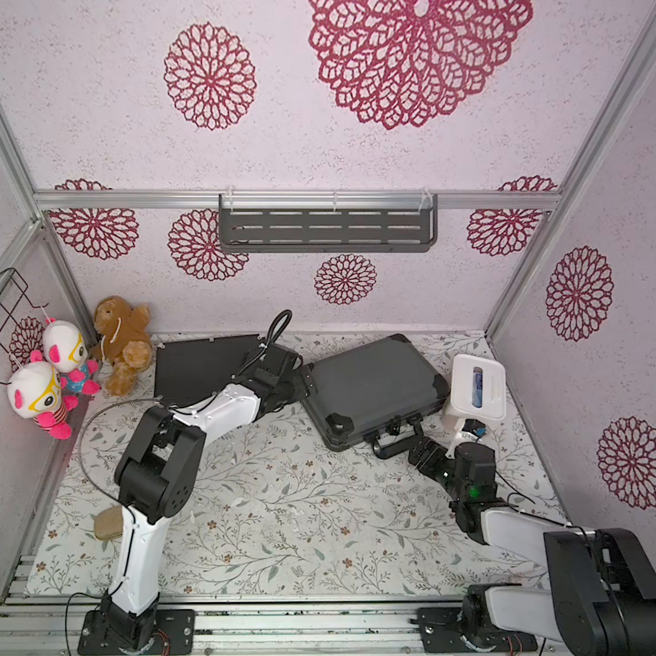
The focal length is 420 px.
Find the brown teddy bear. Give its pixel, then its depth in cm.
(125, 346), 100.2 cm
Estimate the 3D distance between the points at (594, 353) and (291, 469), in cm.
69.9
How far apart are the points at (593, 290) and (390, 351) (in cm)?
44.2
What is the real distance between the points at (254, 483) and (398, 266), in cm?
67.4
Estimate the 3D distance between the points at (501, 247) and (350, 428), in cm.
62.2
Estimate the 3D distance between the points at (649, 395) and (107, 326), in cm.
119.6
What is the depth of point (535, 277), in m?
1.09
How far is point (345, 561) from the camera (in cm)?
84.1
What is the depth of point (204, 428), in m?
0.58
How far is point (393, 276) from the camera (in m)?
1.15
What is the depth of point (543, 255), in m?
1.04
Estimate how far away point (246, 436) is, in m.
1.02
